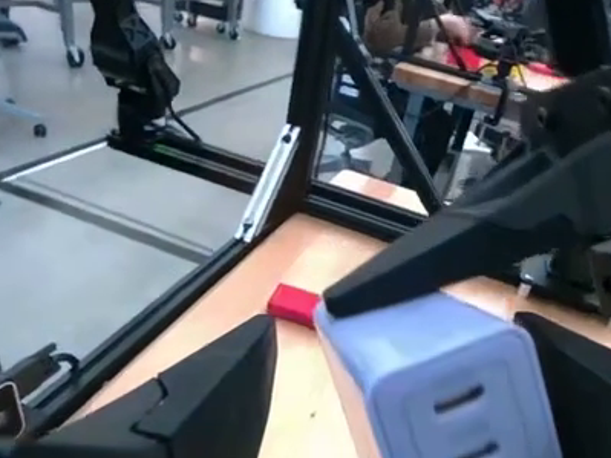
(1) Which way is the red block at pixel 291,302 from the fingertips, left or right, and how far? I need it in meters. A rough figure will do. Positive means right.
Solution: -0.07
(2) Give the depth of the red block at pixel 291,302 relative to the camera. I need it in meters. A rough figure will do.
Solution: 0.46
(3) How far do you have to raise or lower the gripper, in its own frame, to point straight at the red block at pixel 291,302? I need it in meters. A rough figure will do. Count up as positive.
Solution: -0.15
